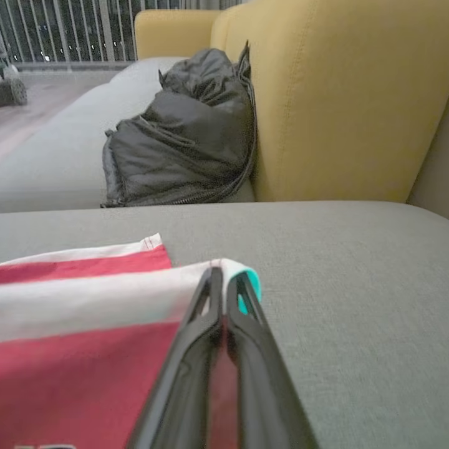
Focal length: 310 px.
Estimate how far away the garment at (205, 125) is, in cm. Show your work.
Physical size ≈ 26.9 cm
Endpoints: (116, 129), (254, 123)
Size in the image = √((254 - 116)² + (129 - 123)²) = 138 px
Distance from the camera = focal length × physical size / size in the image = 310 × 26.9 / 138 = 60.4 cm
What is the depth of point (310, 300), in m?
0.290
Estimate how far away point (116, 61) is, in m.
3.366
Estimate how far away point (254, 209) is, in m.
0.444
